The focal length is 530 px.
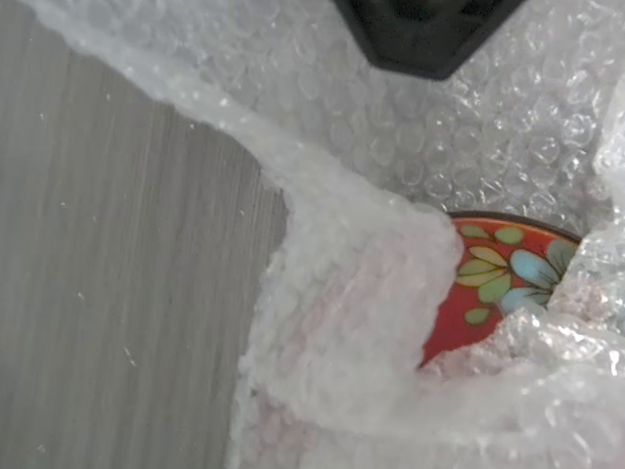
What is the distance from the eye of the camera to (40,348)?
0.29m

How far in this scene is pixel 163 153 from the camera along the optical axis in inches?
10.27

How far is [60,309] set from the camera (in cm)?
28.3

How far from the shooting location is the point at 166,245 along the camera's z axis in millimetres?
251

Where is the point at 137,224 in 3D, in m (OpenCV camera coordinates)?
(-0.072, -0.004, 0.263)

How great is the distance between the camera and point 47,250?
29.4 cm

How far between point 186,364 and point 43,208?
11.8 cm

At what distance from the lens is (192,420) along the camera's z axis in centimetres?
23.0

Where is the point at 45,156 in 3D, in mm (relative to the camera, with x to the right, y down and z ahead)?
(-125, -36, 306)

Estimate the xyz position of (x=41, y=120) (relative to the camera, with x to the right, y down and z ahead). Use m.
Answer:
(-0.129, -0.054, 0.313)

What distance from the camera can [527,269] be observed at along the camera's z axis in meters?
0.14

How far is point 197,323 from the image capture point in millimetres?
235

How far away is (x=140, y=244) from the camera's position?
26.0 centimetres
